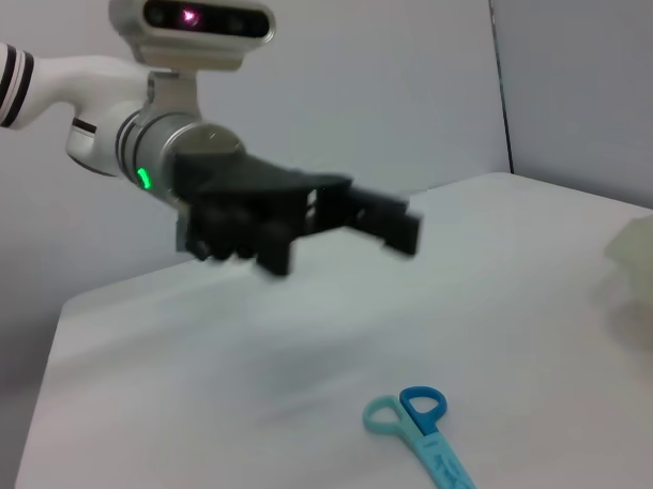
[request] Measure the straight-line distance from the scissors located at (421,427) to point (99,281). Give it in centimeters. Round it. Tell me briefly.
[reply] approx 56 cm
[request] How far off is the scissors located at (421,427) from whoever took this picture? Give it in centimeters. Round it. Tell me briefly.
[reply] Its depth is about 38 cm.
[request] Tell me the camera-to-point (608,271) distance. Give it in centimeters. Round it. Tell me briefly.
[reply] Approximately 54 cm.
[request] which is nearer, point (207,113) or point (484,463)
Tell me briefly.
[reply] Point (484,463) is nearer the lens.
